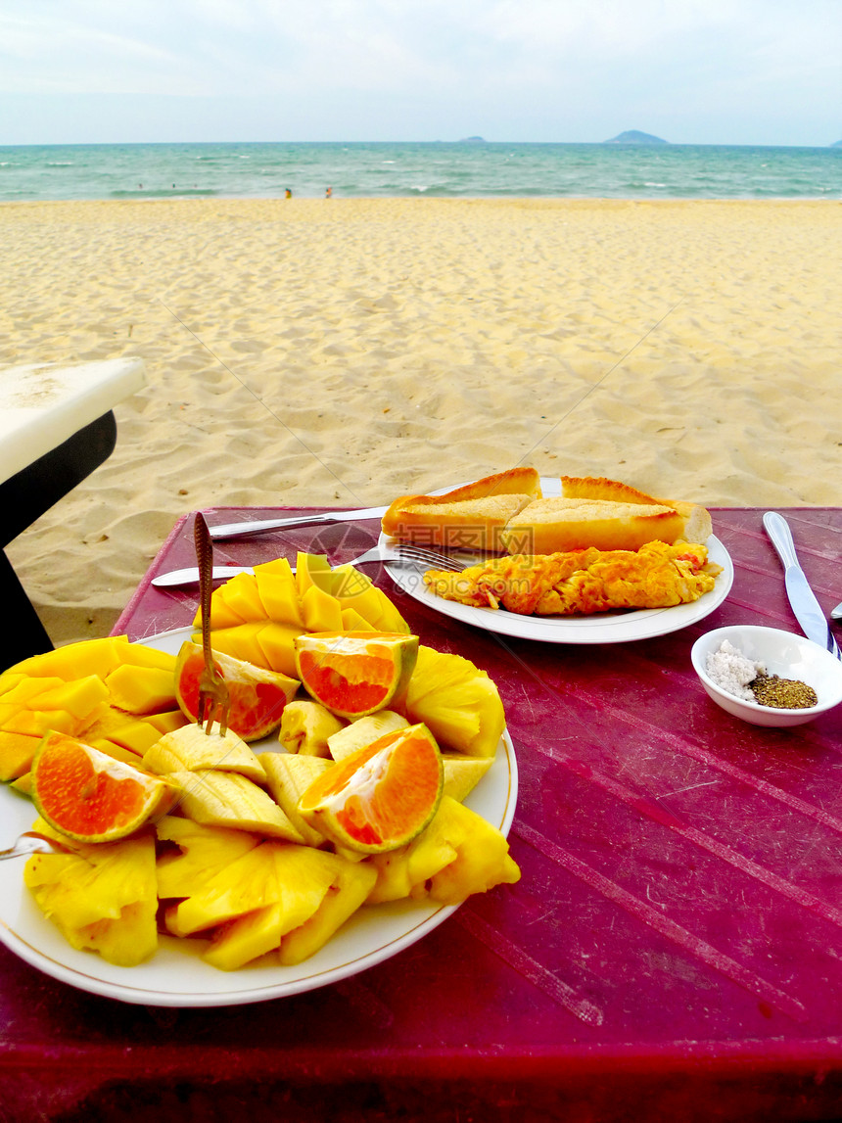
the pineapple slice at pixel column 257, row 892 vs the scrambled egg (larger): The scrambled egg.
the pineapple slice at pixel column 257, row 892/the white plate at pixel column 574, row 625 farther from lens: The white plate.
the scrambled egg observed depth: 60cm.
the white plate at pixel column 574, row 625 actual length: 22cm.
